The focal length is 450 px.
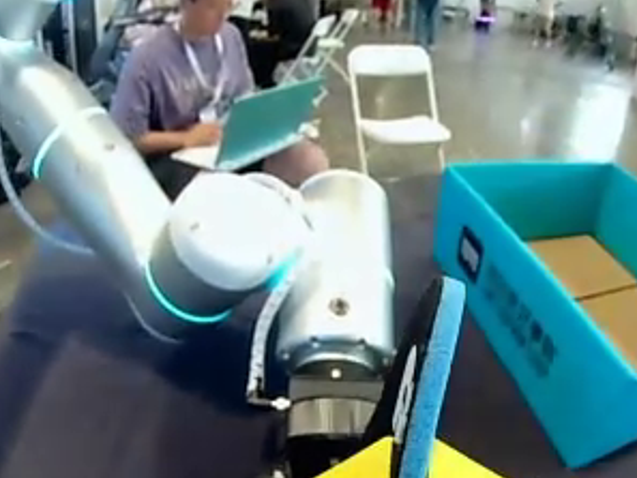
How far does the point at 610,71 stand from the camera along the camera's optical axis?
541.7cm

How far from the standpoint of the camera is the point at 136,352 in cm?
49.0

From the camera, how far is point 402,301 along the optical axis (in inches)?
21.55

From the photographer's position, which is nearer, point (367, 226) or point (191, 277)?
point (191, 277)

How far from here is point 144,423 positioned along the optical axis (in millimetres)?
408

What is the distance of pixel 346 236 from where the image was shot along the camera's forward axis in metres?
0.382

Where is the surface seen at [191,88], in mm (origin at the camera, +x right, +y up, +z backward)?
(-438, 498, -1420)

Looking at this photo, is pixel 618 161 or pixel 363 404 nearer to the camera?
pixel 363 404

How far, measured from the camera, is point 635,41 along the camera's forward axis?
5.114 m

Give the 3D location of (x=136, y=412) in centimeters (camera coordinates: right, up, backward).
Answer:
(-19.7, -17.2, -41.9)

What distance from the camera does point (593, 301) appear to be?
1.701 feet

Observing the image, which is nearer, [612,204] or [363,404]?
[363,404]

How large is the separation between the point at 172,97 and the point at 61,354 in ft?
3.606

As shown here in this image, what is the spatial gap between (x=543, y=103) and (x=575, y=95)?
0.869 m

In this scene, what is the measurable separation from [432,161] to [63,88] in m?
2.385

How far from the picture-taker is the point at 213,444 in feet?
1.273

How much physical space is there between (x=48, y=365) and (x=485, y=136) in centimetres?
328.5
